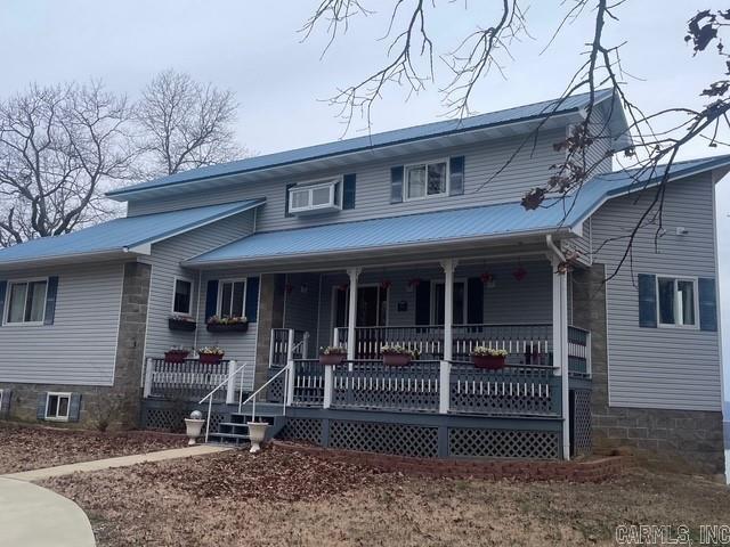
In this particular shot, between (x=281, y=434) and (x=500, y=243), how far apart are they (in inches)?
219

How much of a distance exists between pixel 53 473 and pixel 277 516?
435 cm

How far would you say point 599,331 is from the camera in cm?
1427

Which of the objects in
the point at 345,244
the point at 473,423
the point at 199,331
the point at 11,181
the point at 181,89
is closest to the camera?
the point at 473,423

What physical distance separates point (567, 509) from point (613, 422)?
5921mm

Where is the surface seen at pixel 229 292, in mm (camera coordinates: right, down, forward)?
(-3315, 462, 17500)

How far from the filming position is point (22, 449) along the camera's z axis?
13.2m

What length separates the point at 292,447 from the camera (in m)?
12.7

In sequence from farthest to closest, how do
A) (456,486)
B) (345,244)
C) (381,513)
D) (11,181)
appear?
(11,181) → (345,244) → (456,486) → (381,513)

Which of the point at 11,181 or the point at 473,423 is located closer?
the point at 473,423

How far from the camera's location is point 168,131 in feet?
131

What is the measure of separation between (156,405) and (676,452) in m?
10.8

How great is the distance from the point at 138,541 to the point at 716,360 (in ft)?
38.9

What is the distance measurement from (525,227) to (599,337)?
334 cm

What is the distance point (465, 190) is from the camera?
16266 millimetres

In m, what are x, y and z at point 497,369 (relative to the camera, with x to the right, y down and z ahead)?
(2.27, 1.65, 12.21)

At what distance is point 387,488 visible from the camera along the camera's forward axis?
995 centimetres

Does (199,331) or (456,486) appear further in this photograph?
(199,331)

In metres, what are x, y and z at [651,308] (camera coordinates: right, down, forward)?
(5.79, 0.70, 14.41)

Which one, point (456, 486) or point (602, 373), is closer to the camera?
point (456, 486)

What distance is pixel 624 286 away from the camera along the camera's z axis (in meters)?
14.5

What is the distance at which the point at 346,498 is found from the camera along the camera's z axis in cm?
911

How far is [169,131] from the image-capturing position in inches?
1577
